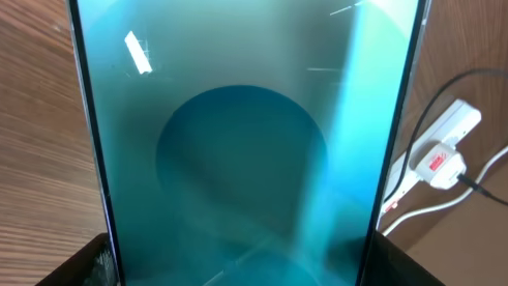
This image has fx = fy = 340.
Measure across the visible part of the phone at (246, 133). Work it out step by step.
Actual span: about 6.8 cm
Opposite edges: (90, 132), (394, 134)
Span in pixels = sqrt((394 - 90)^2 + (134 - 132)^2) = 304 px
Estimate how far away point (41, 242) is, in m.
0.239
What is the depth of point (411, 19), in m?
0.064
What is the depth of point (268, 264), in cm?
9.0
